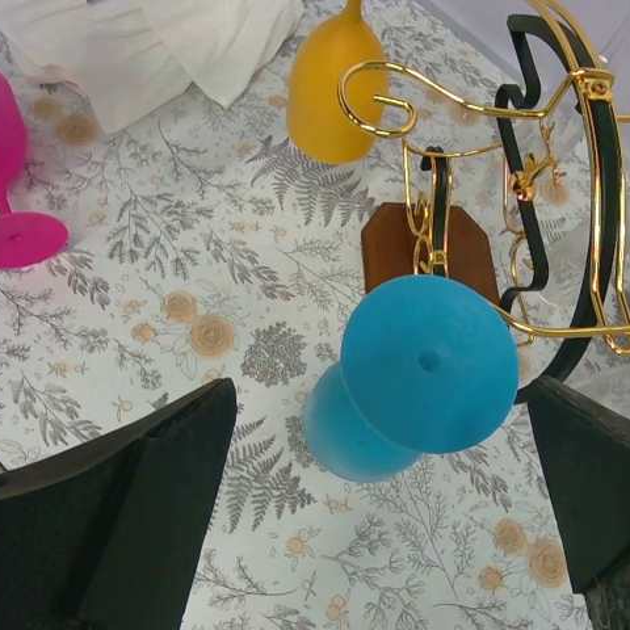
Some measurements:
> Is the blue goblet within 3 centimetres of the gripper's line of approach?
no
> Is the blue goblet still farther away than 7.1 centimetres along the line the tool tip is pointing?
no
